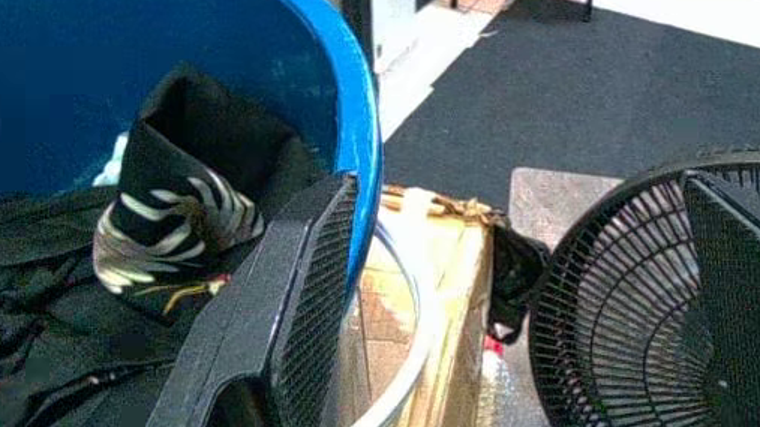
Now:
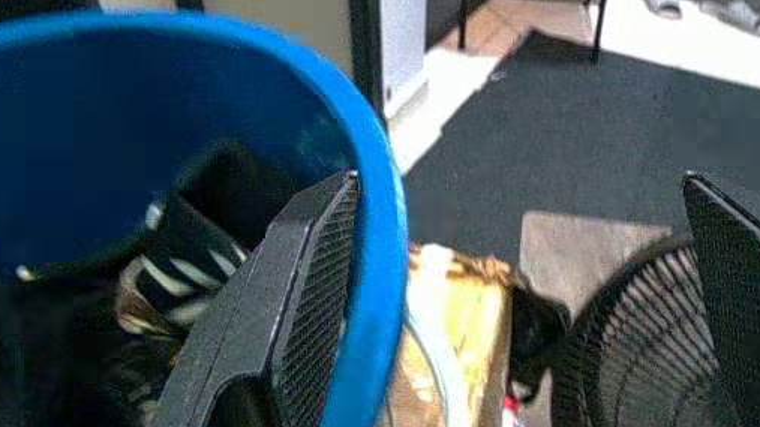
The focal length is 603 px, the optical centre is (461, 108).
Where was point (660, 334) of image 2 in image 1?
[635, 268]
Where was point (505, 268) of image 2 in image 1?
[487, 210]
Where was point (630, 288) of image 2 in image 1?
[608, 226]
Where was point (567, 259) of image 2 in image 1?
[555, 213]
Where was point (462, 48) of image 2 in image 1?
[454, 6]
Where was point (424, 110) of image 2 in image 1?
[415, 67]
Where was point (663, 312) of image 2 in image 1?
[638, 247]
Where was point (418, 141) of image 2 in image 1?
[408, 99]
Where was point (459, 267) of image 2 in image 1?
[440, 208]
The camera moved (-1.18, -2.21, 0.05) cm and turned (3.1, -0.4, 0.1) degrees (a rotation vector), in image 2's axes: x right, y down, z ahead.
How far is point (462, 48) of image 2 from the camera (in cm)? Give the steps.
Same point in image 1: (454, 6)
Lens distortion: small
Corrected for the turn = (454, 6) rotated by (-3.1, 0.4, -0.1) degrees = (458, 39)
Shift in y = 39 - 48 = -9 px, too small to triangulate
Estimated depth ≈ 154.9 cm
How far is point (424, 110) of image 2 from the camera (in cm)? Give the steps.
Same point in image 1: (415, 67)
Lens distortion: small
Corrected for the turn = (415, 67) rotated by (-3.1, 0.4, -0.1) degrees = (419, 100)
Shift in y = 100 - 110 = -10 px
Pixels from centre = 100 - 108 = -8 px
Depth = (focal length × move down - pixels from centre × move ahead) / shift = (603 × (-2.21) - (-8) × 0.05) / (-10) = (-1332.63 - (-0.4)) / (-10) = -1332.23 / (-10) = 133.2 cm
